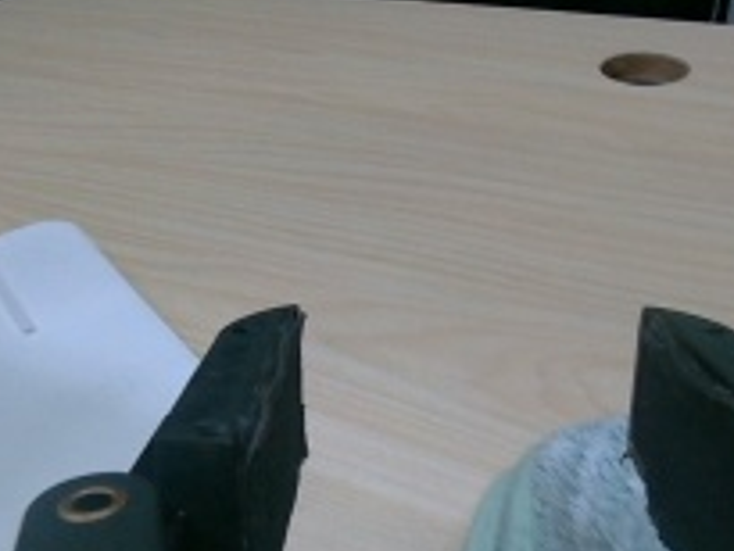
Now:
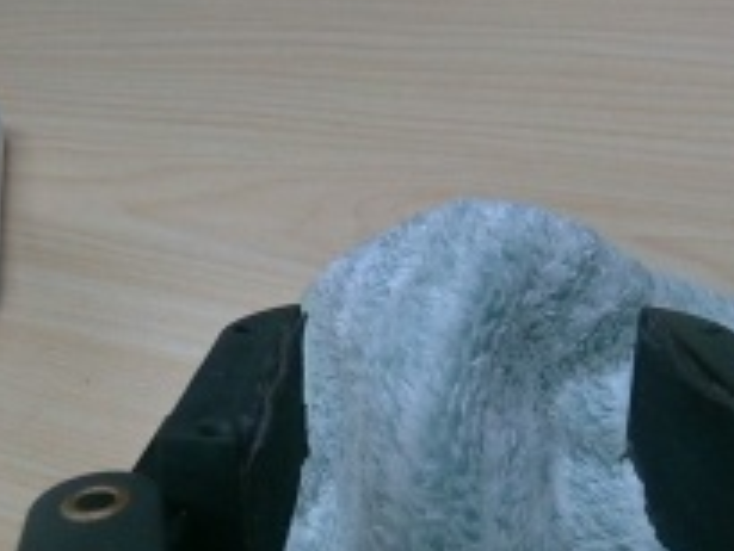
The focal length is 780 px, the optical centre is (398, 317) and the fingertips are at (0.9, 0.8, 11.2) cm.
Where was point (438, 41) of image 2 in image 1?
[603, 202]
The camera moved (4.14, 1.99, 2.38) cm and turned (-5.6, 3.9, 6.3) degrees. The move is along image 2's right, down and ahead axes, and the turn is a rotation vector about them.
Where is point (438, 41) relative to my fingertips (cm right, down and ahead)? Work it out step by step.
Same point in image 1: (603, 202)
Lens distortion: small
Without the rotation = (603, 202) rotated by (5.6, -3.9, -6.3) degrees = (533, 106)
Disparity in x = 533 - 438 = 95 px
Pixels from centre = 533 - 398 = 135 px
Depth = (focal length · move right - pixels from centre · move ahead) / disparity = (780 · 4.14 - 135 · 2.38) / 95 = (3229.2 - 321.3) / 95 = 2907.9 / 95 = 30.6 cm
Right of the camera = (x - centre x) · depth / focal length = (438 - 398) · 30.6 / 780 = 1.6 cm
Down from the camera = (y - centre y) · depth / focal length = (41 - 317) · 30.6 / 780 = -10.8 cm
Offset = (right, down, depth) - fingertips = (1.6, -10.8, 30.6) - (0.9, 0.8, 11.2) = (0.7, -11.6, 19.4) cm
Between the fingers? no
